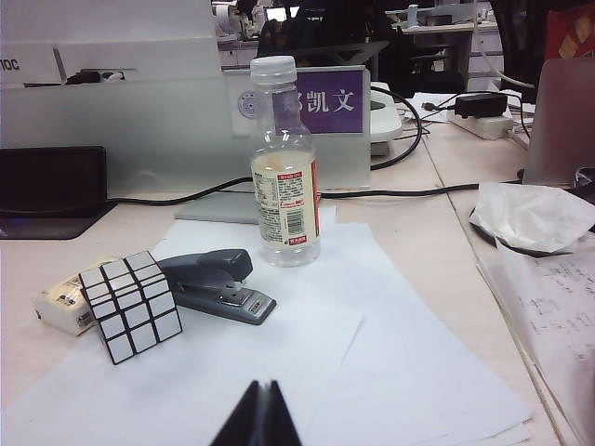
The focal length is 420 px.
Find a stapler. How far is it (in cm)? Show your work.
Position in the image: (205, 281)
Endpoints: (209, 312), (225, 249)
Size in pixels = √((225 − 209)² + (312 − 249)²) = 65 px
Physical size ≈ 6.0 cm
Depth = focal length × physical size / size in pixels = 420 × 6.0 / 65 = 38.8 cm
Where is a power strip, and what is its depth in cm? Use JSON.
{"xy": [495, 127], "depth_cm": 76.5}
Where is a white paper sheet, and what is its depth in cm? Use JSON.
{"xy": [548, 304], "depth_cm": 35.4}
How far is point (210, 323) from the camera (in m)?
0.367
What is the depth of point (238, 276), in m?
0.355
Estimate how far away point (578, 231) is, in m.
0.408
